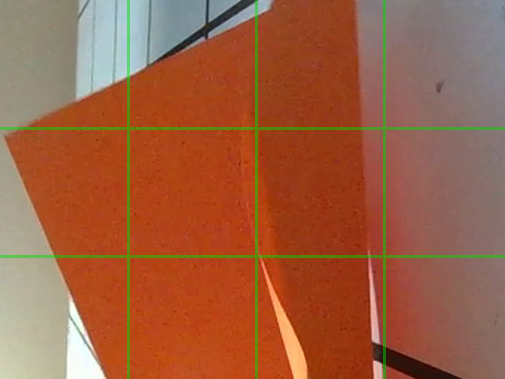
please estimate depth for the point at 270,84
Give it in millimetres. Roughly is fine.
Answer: 107mm
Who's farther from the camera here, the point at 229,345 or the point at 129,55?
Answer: the point at 129,55
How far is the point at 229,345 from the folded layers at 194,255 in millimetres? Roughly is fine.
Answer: 21mm
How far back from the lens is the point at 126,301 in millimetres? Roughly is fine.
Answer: 132mm
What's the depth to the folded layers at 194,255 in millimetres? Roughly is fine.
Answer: 126mm
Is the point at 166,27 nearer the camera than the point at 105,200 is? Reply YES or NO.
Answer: NO
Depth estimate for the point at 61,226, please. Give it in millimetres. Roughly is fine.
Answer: 133mm
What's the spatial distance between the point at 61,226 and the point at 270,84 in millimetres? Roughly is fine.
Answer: 59mm
